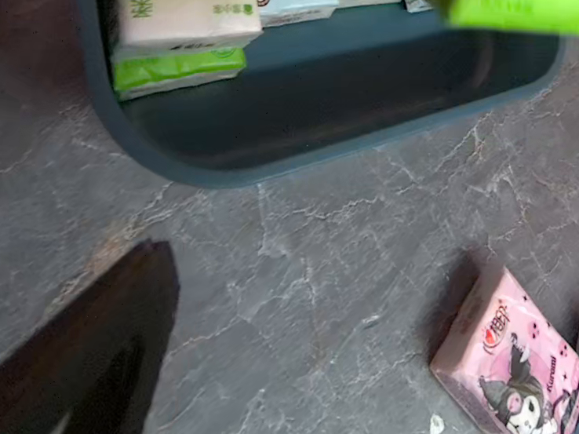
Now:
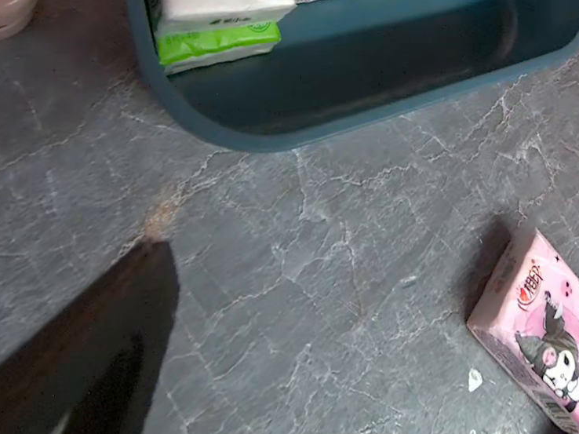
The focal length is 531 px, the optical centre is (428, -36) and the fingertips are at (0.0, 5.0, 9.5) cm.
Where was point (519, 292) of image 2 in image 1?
[485, 334]
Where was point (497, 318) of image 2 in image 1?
[460, 361]
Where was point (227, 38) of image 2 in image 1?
[188, 64]
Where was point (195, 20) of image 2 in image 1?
[154, 45]
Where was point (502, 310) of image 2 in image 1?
[466, 353]
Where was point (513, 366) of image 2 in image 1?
[476, 412]
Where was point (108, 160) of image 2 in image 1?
[55, 190]
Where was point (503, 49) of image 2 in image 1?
[477, 79]
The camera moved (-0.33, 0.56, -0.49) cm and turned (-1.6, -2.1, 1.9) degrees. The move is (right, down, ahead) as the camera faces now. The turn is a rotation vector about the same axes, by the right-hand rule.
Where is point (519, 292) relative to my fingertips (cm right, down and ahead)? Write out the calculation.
Same point in image 1: (485, 334)
Lens distortion: small, but non-square pixels can throw off triangulation
Estimated depth ≈ 26.3 cm
Right of the camera ≈ 4.6 cm
Down from the camera ≈ 15.3 cm
Offset = (right, down, depth) − fingertips = (4.6, 15.3, 26.3) − (0.0, 5.0, 9.5) = (4.6, 10.3, 16.8) cm
If I closed now, would that point be between the fingertips? no
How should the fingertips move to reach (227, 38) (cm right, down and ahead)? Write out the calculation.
Same point in image 1: (188, 64)
Lens distortion: small, but non-square pixels can throw off triangulation
Estimated depth ≈ 23.7 cm
Right of the camera ≈ -9.0 cm
Down from the camera ≈ 3.1 cm
Offset = (right, down, depth) − fingertips = (-9.0, 3.1, 23.7) − (0.0, 5.0, 9.5) = (-9.0, -1.9, 14.2) cm
If I closed now, would that point be between the fingertips? no
